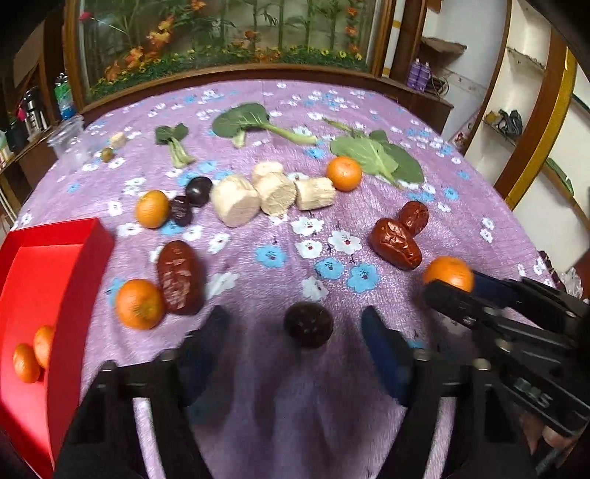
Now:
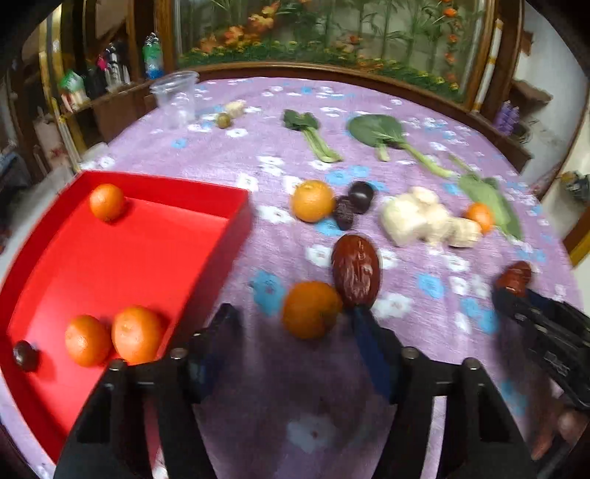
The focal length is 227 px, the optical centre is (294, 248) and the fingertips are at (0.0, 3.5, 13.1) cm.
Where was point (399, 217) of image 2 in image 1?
[221, 200]
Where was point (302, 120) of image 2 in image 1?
[169, 133]
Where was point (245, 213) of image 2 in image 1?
[100, 236]
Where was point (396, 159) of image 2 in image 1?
[252, 142]
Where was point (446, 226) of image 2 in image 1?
[279, 192]
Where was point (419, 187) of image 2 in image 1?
[266, 162]
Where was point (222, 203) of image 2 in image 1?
[80, 233]
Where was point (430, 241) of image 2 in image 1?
[269, 212]
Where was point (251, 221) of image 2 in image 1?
[113, 240]
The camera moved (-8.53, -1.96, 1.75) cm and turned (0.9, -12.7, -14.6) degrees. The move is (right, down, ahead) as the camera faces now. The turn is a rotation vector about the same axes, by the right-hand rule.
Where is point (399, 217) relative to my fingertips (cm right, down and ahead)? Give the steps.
Match in image 1: (221, 200)
Lens distortion: too large to triangulate
Estimated depth ≈ 15.2 cm
Right of the camera ≈ 7.7 cm
Down from the camera ≈ -2.3 cm
Offset = (right, down, depth) - fingertips = (7.7, -2.3, 15.2) - (0.0, 3.5, 13.1) = (7.7, -5.8, 2.1) cm
Between the fingers? no
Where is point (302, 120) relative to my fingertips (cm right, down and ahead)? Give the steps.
Match in image 1: (169, 133)
Lens distortion: too large to triangulate
Estimated depth ≈ 28.2 cm
Right of the camera ≈ 1.2 cm
Down from the camera ≈ -18.0 cm
Offset = (right, down, depth) - fingertips = (1.2, -18.0, 28.2) - (0.0, 3.5, 13.1) = (1.2, -21.5, 15.1) cm
Between the fingers? no
